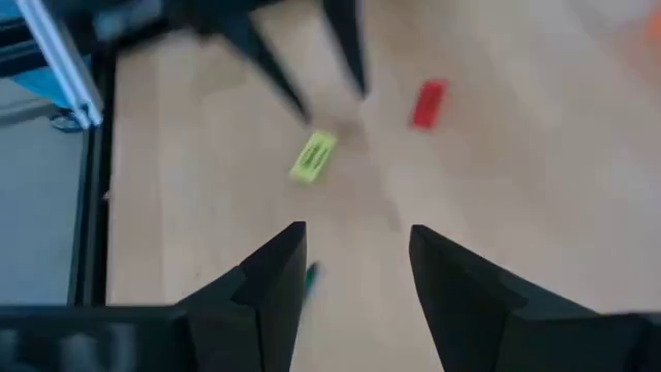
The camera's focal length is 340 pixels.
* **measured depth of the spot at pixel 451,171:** 27.1 cm
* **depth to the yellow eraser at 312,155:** 28.8 cm
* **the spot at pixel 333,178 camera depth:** 27.9 cm
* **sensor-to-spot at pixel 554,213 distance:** 24.7 cm
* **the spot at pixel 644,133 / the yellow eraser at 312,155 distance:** 26.9 cm
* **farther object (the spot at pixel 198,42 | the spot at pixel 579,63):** The spot at pixel 198,42
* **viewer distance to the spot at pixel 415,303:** 23.1 cm
